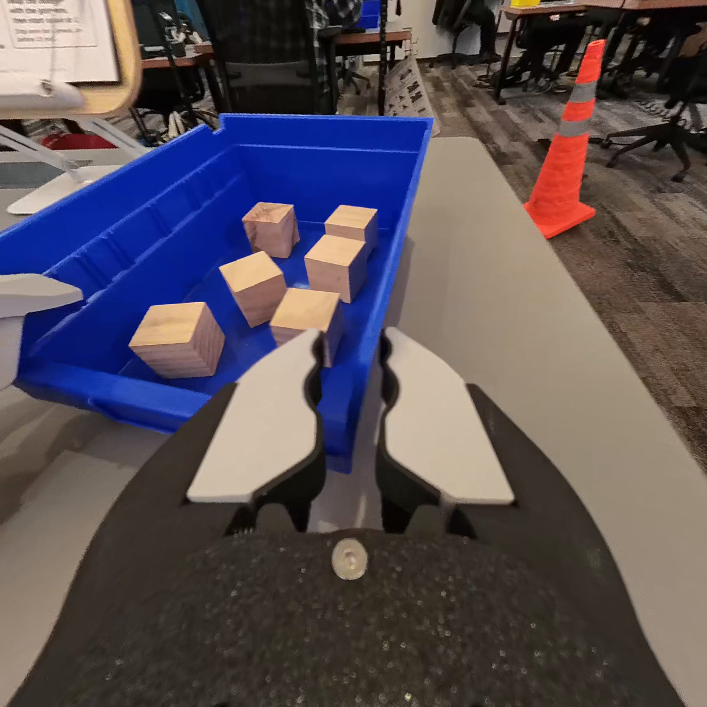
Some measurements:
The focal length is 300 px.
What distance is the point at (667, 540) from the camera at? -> about 0.145 m
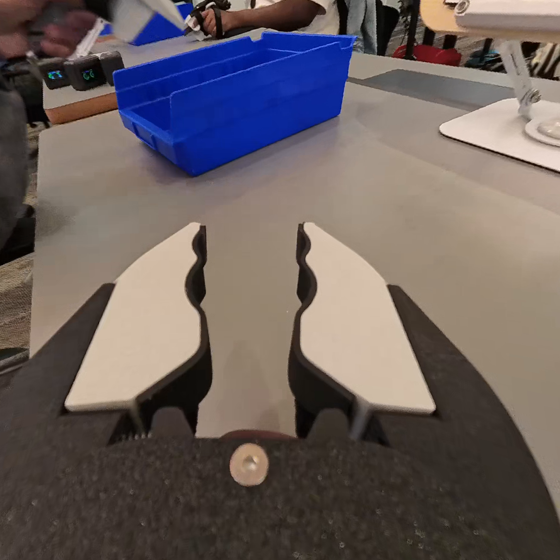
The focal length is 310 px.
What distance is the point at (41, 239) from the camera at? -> about 0.310 m
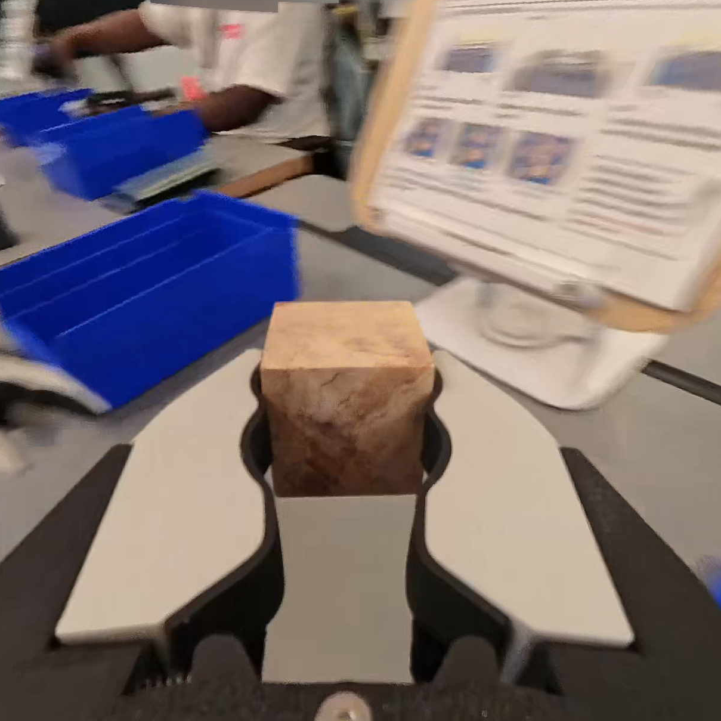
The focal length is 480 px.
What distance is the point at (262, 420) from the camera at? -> about 0.099 m
